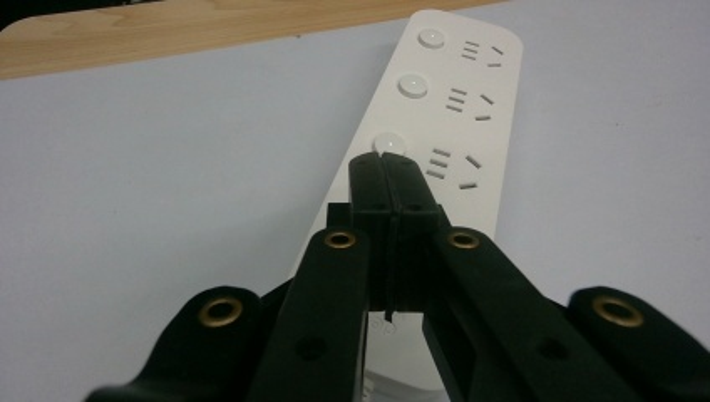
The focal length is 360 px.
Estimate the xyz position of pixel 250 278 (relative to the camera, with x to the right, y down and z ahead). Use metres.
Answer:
(-0.046, 0.034, 0.158)

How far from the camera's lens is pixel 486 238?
7.9cm

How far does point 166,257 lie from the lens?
0.160 metres

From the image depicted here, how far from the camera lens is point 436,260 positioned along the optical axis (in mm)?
77

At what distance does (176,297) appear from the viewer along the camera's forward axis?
0.497ft

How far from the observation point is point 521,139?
0.214 meters

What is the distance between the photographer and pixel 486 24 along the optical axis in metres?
0.217

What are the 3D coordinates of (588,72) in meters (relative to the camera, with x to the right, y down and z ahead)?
(0.162, -0.089, 0.250)

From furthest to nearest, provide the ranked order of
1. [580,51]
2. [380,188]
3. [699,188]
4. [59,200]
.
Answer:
1. [580,51]
2. [699,188]
3. [59,200]
4. [380,188]

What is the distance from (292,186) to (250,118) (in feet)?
0.176

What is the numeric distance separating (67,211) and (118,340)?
2.76 inches

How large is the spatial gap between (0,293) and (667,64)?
1.352ft

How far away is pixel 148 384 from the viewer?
0.158 ft

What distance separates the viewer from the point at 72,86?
8.28 inches

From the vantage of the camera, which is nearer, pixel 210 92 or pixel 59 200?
pixel 59 200

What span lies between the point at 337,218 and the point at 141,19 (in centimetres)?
28.6

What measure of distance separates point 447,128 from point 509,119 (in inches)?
1.29

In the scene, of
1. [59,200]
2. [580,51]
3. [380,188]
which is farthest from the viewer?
[580,51]

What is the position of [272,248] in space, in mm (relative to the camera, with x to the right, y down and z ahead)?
(-38, 22, 166)

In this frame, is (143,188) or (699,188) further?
(699,188)

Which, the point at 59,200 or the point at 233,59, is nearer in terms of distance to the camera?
the point at 59,200

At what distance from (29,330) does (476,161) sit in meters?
0.195

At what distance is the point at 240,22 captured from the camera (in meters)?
0.283
